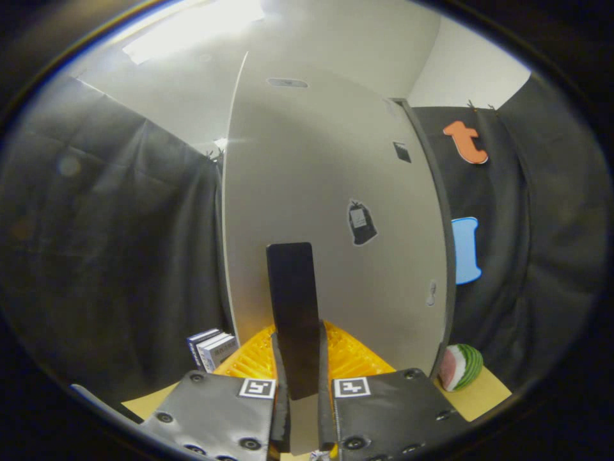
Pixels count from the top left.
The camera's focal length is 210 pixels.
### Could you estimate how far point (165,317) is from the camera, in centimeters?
66.1 centimeters

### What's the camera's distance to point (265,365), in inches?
3.2 inches

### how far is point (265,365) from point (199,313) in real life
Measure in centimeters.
99.5 centimeters

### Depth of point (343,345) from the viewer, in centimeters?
10.2 centimeters

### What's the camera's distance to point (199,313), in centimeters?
85.1 centimeters

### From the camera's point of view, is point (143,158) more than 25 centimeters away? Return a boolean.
true

